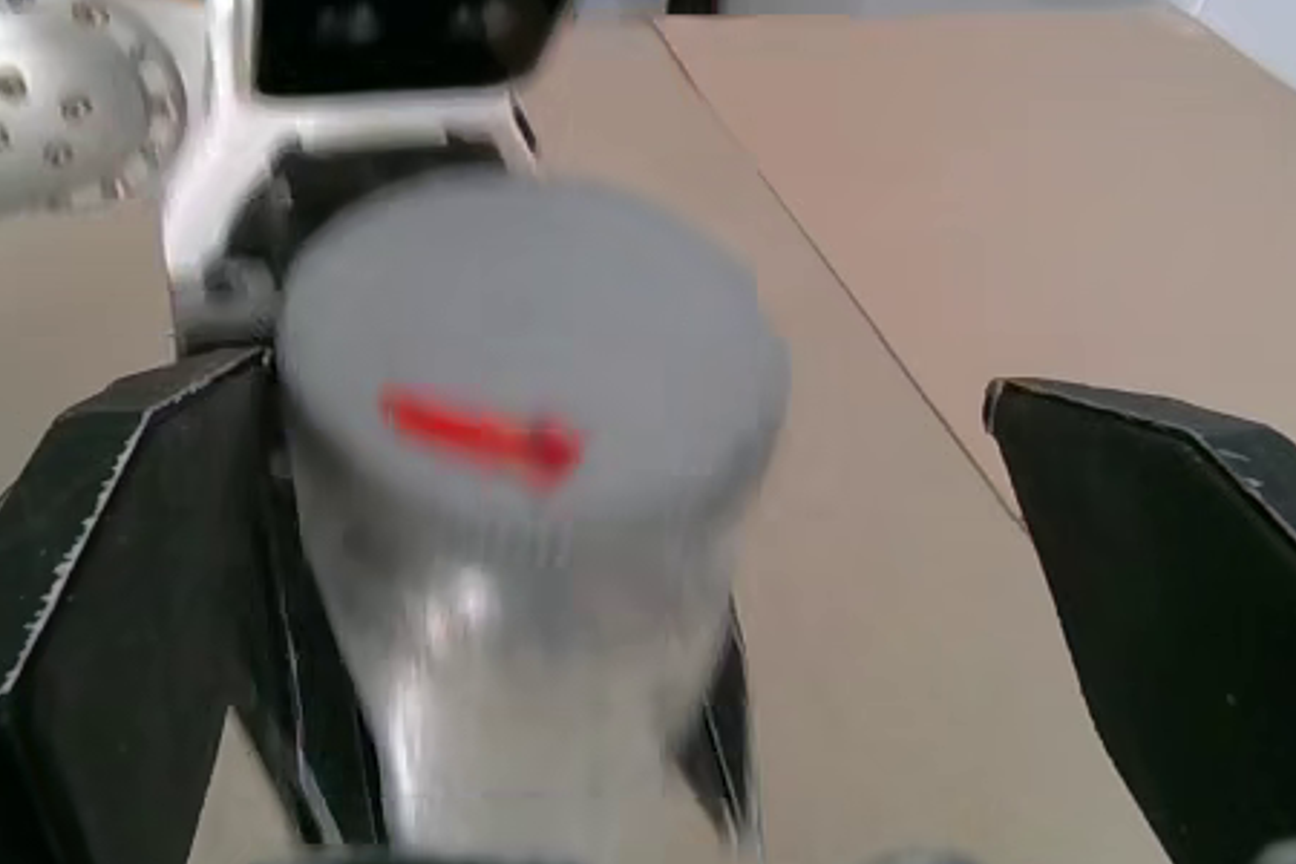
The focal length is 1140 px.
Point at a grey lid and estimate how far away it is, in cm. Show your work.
Pixel: (511, 298)
Endpoints: (280, 324), (786, 389)
Apparent size = sqrt((786 - 280)**2 + (389 - 324)**2) = 510 px
True size ~ 4.5 cm
Depth = focal length * true size / apparent size = 1140 * 4.5 / 510 = 10.1 cm
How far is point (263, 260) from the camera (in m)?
0.158
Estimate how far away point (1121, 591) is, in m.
0.083
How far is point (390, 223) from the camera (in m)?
0.112
